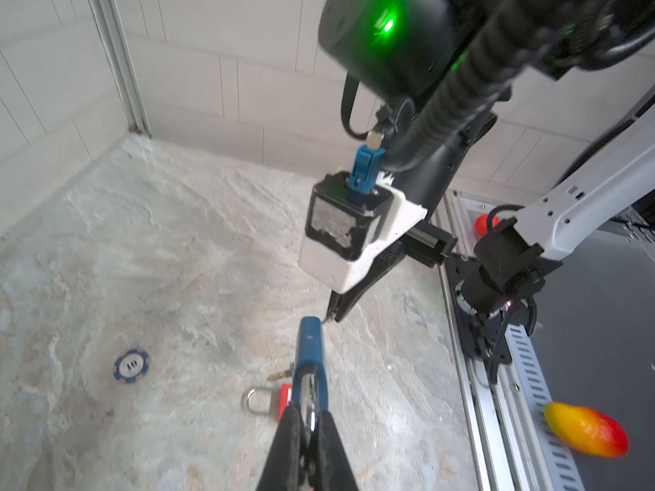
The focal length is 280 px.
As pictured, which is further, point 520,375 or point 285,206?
point 285,206

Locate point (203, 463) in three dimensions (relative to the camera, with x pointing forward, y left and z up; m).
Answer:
(0.274, 0.135, -0.221)

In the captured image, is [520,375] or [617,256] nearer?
[520,375]

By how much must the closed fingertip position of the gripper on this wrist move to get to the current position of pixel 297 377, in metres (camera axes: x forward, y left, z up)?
(0.007, 0.001, 0.010)

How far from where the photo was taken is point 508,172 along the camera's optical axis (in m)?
0.688

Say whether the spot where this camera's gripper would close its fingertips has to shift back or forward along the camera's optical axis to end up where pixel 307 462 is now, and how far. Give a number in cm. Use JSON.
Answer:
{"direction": "back", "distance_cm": 1.7}

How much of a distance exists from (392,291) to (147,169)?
54.2cm

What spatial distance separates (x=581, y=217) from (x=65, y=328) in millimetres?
647

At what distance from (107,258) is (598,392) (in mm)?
776

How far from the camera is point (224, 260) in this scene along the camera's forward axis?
1.468ft

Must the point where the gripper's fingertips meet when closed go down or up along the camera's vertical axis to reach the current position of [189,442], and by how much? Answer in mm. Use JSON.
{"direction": "down", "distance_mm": 150}

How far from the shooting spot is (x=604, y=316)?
54.9cm

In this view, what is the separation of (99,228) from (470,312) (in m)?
0.638

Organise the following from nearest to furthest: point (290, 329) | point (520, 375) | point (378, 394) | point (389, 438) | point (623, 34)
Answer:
point (623, 34) < point (389, 438) < point (378, 394) < point (290, 329) < point (520, 375)

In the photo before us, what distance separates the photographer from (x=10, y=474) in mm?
229

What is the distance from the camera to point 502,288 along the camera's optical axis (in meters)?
0.420

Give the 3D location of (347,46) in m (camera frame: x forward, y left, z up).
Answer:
(0.144, -0.009, 0.092)

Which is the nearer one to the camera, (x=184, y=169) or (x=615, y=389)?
(x=615, y=389)

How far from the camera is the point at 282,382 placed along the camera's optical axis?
34.6cm

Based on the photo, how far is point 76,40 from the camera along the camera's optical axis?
1.576ft

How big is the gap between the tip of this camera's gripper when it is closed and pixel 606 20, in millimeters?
208

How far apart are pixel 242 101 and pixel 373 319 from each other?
20.72 inches

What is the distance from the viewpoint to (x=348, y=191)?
0.408ft

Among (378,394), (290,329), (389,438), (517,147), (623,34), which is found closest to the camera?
(623,34)

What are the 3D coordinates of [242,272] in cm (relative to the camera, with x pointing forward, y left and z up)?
(44.1, 14.4, -4.3)

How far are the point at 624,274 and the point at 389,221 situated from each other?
78.2 centimetres

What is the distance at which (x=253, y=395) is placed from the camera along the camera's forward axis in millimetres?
328
